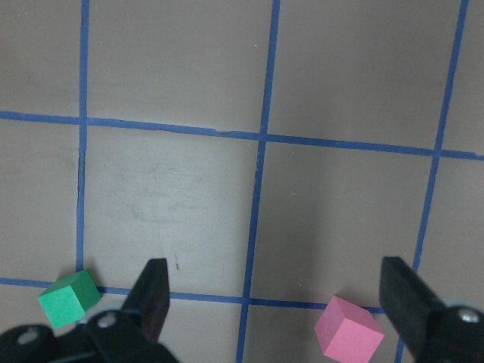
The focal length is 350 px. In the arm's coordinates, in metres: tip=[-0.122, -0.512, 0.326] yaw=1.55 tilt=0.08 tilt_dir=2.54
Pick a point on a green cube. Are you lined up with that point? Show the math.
Green cube: pixel (72, 294)
Spot straight below the gripper: (252, 175)
Gap right in the picture ≈ -0.231 m
Gap up in the picture ≈ -0.144 m
Picture right, in the arm's axes = (cos(yaw), sin(yaw)) = (cos(1.55), sin(1.55)) = (0.021, 1.000)
Picture up, in the arm's axes = (-sin(yaw), cos(yaw)) = (-1.000, 0.021)
Move = gap right × picture right + gap up × picture up = -0.231 × (0.021, 1.000) + (-0.144) × (-1.000, 0.021) = (0.139, -0.234) m
Goal = tip + move = (-0.122, -0.512) + (0.139, -0.234) = (0.017, -0.746) m
Distance to move = √(0.139² + (-0.234)²) = 0.272 m
Lined up (within 0.02 m)? 0.272 ≥ 0.02, so no
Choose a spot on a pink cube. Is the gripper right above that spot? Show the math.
Pink cube: pixel (350, 336)
Spot straight below the gripper: (252, 175)
Gap right in the picture ≈ 0.125 m
Gap up in the picture ≈ -0.207 m
Picture right, in the arm's axes = (cos(yaw), sin(yaw)) = (cos(1.55), sin(1.55)) = (0.021, 1.000)
Picture up, in the arm's axes = (-sin(yaw), cos(yaw)) = (-1.000, 0.021)
Move = gap right × picture right + gap up × picture up = 0.125 × (0.021, 1.000) + (-0.207) × (-1.000, 0.021) = (0.210, 0.121) m
Goal = tip + move = (-0.122, -0.512) + (0.210, 0.121) = (0.088, -0.391) m
Distance to move = √(0.210² + 0.121²) = 0.242 m
Lined up (within 0.02 m)? 0.242 ≥ 0.02, so no
